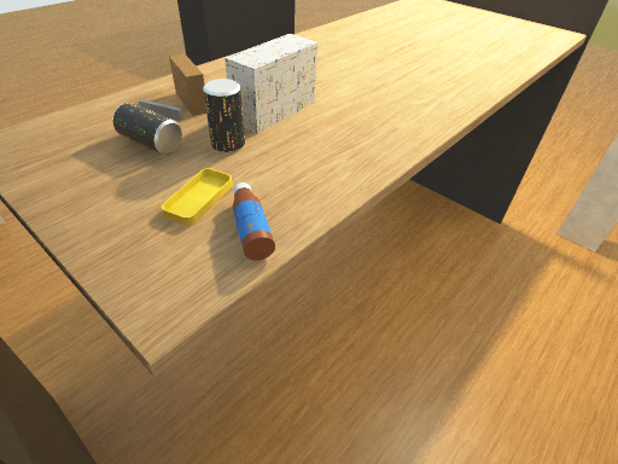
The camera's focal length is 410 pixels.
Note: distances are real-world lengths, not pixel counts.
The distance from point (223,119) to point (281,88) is 7 inches.
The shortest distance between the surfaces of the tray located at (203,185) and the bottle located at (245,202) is 1 inch.
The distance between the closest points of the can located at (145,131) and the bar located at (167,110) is 2 inches.
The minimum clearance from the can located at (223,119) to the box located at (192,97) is 4 inches.
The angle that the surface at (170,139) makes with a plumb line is 0 deg.
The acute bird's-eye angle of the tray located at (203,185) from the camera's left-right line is 65 deg.
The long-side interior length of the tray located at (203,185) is 5 inches.
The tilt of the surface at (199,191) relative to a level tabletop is 1 deg.
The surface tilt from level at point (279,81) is 90 deg.
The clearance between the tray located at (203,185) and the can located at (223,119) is 3 inches.
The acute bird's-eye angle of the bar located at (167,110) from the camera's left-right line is 21 deg.
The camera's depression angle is 43 deg.
